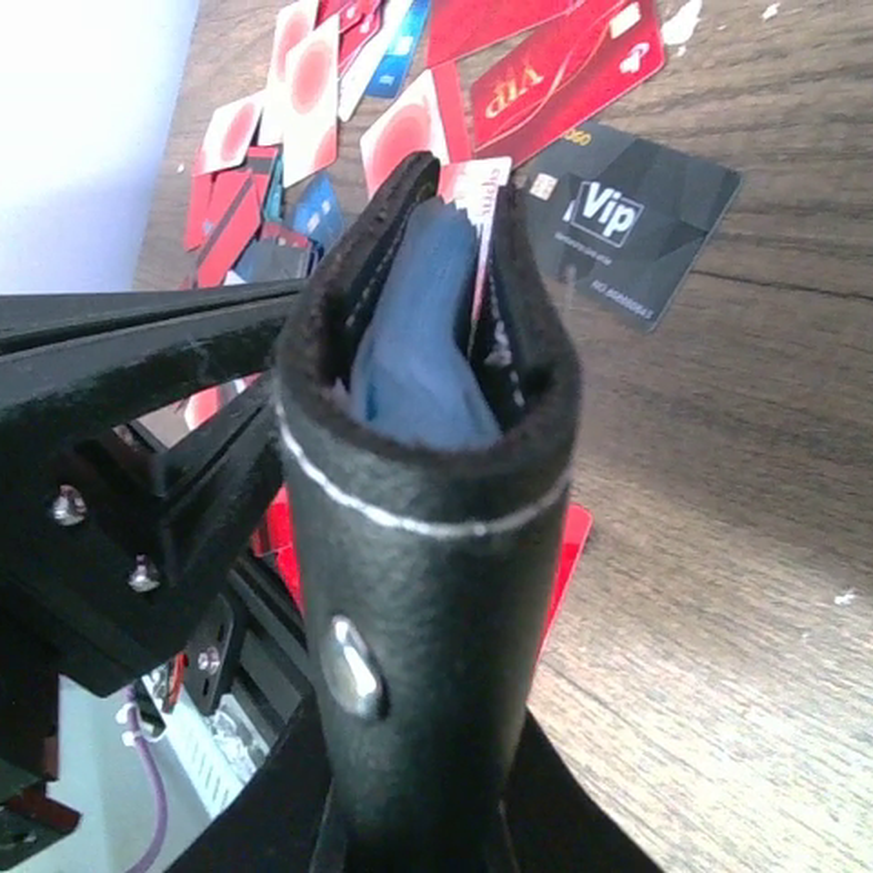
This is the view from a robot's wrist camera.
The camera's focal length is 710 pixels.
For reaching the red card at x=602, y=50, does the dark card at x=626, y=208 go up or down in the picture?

up

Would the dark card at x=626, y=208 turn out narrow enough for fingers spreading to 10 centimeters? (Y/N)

Y

